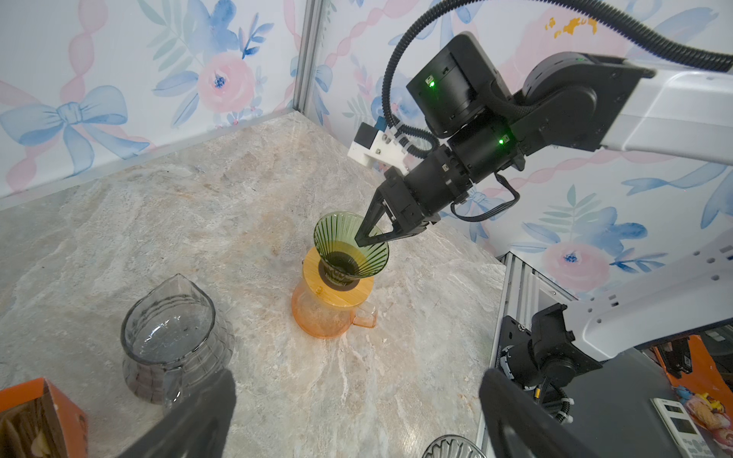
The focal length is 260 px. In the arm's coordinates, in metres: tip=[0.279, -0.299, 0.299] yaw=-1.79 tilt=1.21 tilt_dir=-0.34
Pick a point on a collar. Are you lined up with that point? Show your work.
Collar: pixel (348, 297)
Going straight down, the gripper lands at: (281, 450)
Error right in the image: about 0.049 m
Error up in the image: about 0.142 m
Image right, in the arm's axes = (cos(yaw), sin(yaw)) = (cos(-1.79), sin(-1.79)) = (-0.217, -0.976)
Image up, in the arm's axes = (-sin(yaw), cos(yaw)) = (0.976, -0.217)
Move = error right * image right + error up * image up = 0.049 * (-0.217, -0.976) + 0.142 * (0.976, -0.217) = (0.128, -0.079) m
New position = tip + move = (0.279, -0.299) + (0.128, -0.079) = (0.407, -0.378) m
Distance to move = sqrt(0.128^2 + (-0.079)^2) = 0.150 m
Lined up (within 0.02 m)? 0.150 >= 0.02, so no
